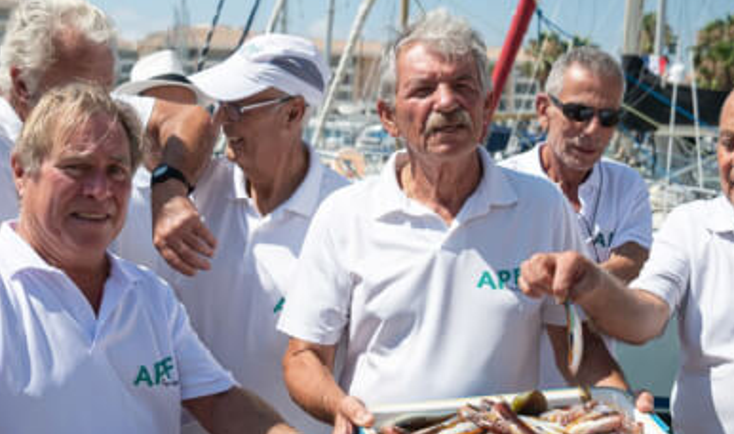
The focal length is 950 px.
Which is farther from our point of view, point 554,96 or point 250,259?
point 554,96

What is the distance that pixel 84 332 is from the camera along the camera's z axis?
233 centimetres

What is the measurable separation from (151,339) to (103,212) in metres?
0.36

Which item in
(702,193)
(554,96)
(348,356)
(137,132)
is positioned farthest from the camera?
(702,193)

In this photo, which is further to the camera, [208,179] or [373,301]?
[208,179]

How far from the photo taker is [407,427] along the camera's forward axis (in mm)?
2633

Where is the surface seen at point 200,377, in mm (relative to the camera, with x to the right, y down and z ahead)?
(-468, 451, 2602)

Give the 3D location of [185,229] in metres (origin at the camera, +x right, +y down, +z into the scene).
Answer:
(-0.61, 0.04, 3.14)

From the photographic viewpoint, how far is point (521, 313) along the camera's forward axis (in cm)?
294

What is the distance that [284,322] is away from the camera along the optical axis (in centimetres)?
300

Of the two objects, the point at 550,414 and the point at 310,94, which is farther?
the point at 310,94

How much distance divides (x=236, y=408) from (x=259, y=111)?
1314 millimetres

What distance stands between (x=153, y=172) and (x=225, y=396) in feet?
4.06

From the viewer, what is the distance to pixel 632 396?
9.48 feet

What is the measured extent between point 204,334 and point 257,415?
0.98 metres

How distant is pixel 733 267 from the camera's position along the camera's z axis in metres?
3.23

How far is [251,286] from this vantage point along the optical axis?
3.44 metres

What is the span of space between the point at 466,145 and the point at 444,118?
0.11 m

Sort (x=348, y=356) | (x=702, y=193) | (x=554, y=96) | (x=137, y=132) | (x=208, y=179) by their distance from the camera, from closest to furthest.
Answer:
(x=137, y=132)
(x=348, y=356)
(x=208, y=179)
(x=554, y=96)
(x=702, y=193)

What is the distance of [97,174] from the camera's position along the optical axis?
7.80 feet

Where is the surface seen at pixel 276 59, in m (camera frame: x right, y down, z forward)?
(-0.34, -0.58, 3.52)

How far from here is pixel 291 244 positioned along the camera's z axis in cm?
348

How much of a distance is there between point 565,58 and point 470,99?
2.12 m
